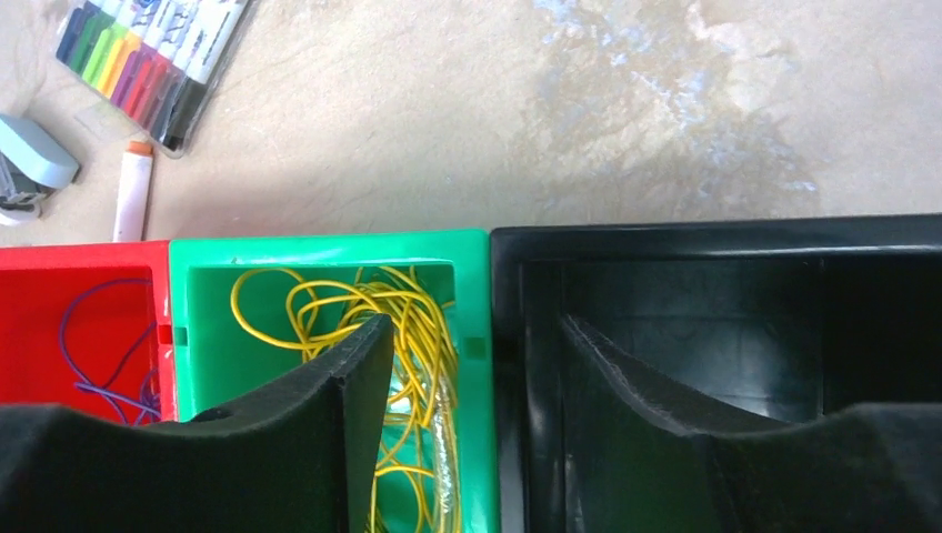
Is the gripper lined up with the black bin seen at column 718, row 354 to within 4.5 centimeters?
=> no
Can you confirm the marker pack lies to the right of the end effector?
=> no
